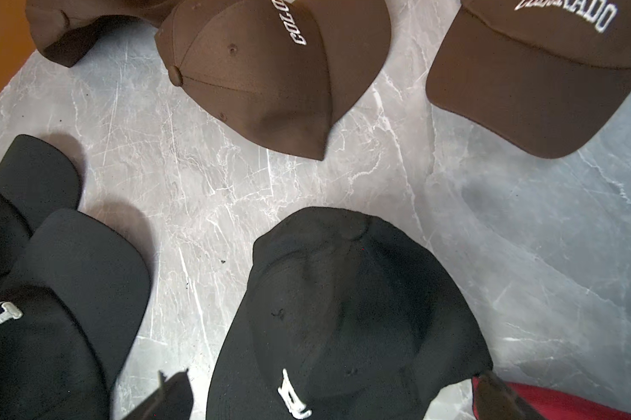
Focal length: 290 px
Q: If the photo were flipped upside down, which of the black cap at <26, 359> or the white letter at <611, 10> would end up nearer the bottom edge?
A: The white letter.
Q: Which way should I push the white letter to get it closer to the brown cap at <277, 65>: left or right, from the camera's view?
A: Left.
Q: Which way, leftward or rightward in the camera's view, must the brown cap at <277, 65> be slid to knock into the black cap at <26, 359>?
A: Leftward.
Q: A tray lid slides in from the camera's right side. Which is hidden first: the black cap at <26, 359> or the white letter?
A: The white letter.
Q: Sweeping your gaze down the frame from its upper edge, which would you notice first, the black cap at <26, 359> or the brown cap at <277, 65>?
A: The brown cap.
